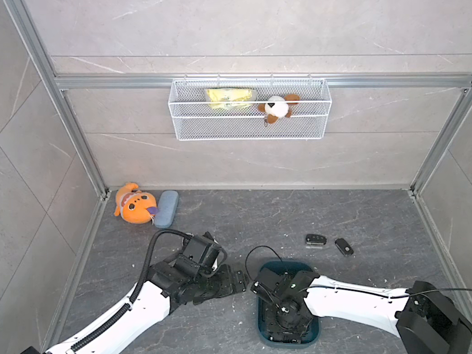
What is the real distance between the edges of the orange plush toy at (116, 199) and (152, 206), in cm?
12.7
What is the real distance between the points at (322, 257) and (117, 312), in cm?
70.6
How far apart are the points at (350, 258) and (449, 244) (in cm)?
36.3
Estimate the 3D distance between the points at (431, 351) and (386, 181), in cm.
90.4
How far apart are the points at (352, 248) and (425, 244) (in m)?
0.250
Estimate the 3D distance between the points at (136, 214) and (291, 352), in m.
0.631
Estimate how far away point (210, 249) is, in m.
0.635
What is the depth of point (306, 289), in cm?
61.8
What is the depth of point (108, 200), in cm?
122.0
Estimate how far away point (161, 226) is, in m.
1.099
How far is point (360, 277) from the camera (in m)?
1.004
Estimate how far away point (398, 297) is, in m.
0.509
